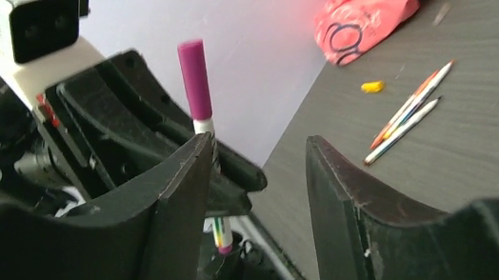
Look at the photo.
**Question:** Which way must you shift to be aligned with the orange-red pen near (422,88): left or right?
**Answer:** right

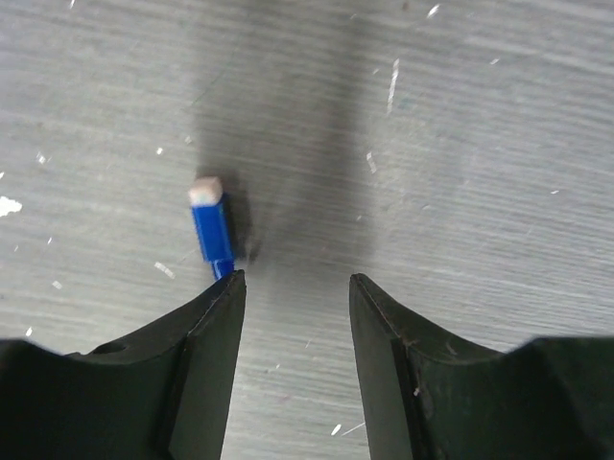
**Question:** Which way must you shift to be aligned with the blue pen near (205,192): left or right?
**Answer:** left

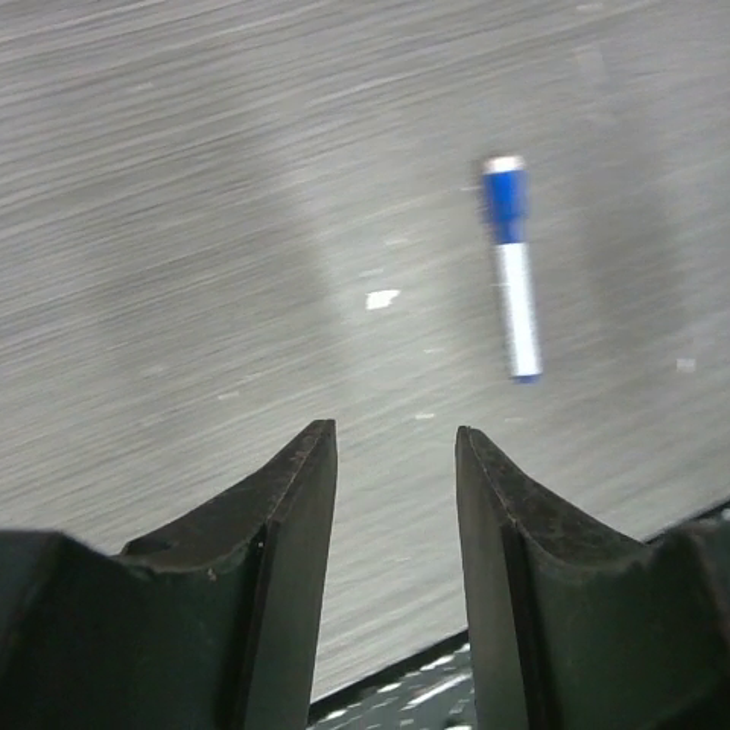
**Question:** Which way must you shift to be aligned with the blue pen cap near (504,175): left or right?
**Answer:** right

